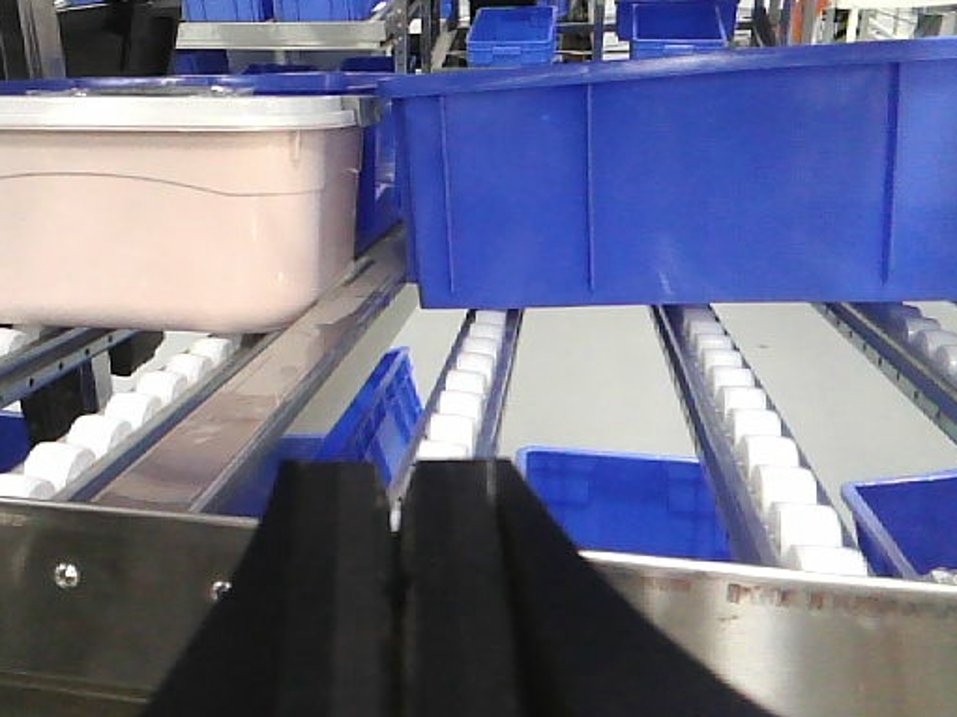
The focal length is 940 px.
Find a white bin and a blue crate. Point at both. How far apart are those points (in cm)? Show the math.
White bin: pixel (150, 212), depth ≈ 59.3 cm
Blue crate: pixel (617, 502), depth ≈ 153.6 cm
Gap across the image ≈ 67.1 cm
Depth gap = 153.6 - 59.3 = 94.3 cm
Straight-line distance = √(gap across the image² + depth gap²) = √(67.1² + 94.3²) = 115.7 cm
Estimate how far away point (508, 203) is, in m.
0.65
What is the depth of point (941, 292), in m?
0.62
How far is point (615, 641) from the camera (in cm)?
8.0
